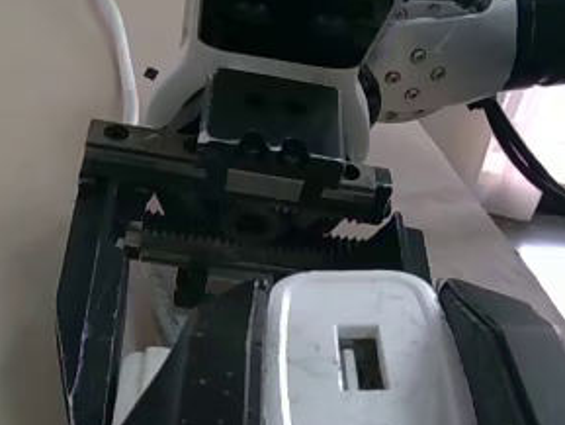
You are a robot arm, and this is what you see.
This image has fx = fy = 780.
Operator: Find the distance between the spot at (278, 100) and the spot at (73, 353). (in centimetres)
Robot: 8.3
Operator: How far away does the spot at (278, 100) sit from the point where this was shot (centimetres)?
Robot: 20.1
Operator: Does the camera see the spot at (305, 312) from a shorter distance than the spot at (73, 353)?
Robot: yes
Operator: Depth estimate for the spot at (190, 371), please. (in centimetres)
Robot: 7.5
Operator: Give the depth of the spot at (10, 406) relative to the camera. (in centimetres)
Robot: 19.1
